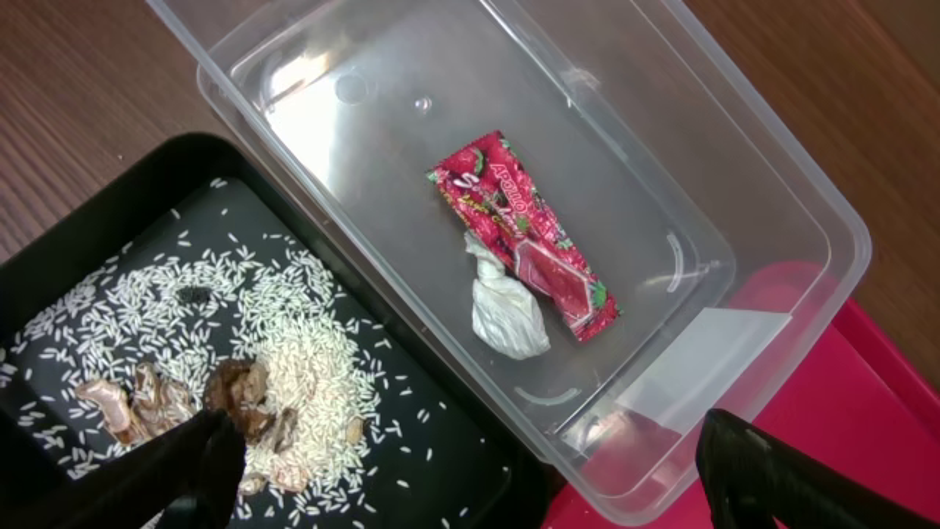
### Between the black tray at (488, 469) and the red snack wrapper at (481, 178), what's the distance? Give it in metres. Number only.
0.170

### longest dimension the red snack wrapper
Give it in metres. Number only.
0.134

